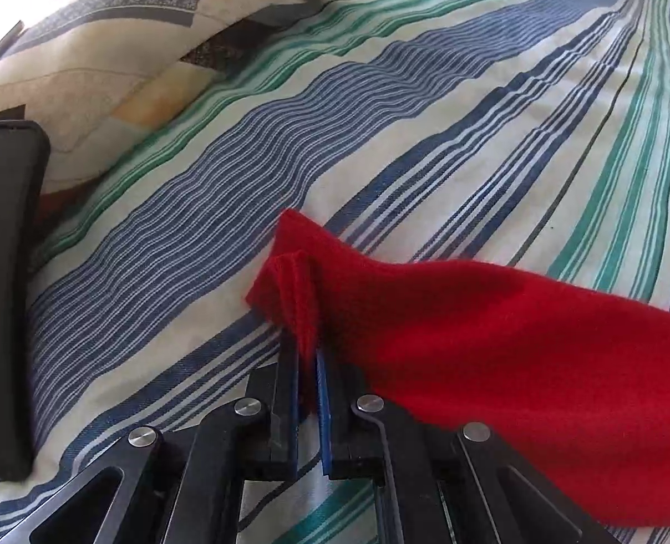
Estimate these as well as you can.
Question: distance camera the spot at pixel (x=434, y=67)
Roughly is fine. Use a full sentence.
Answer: The scene depth at the spot at pixel (x=434, y=67) is 15 cm.

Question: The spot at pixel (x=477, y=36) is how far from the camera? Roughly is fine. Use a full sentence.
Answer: Seen from the camera, the spot at pixel (x=477, y=36) lies at a depth of 16 cm.

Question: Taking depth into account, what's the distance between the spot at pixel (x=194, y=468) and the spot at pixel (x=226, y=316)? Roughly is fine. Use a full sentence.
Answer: Going straight from the spot at pixel (x=194, y=468) to the spot at pixel (x=226, y=316) covers 5 cm.

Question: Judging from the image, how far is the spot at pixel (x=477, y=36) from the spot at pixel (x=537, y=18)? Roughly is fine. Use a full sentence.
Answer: The segment joining the spot at pixel (x=477, y=36) and the spot at pixel (x=537, y=18) has a length of 10 cm.

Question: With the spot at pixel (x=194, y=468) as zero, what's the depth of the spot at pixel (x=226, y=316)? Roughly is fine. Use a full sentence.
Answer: Seen from the camera, the spot at pixel (x=226, y=316) lies further off than the spot at pixel (x=194, y=468) by about 5 cm.

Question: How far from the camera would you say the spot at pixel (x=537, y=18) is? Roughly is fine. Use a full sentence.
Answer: Relative to the camera, the spot at pixel (x=537, y=18) sits at a depth of 19 cm.

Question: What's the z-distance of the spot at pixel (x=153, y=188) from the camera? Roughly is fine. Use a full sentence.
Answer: Relative to the camera, the spot at pixel (x=153, y=188) sits at a depth of 12 cm.

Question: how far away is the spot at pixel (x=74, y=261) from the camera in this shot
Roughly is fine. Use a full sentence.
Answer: From where the picture was taken, the spot at pixel (x=74, y=261) is about 11 cm away.

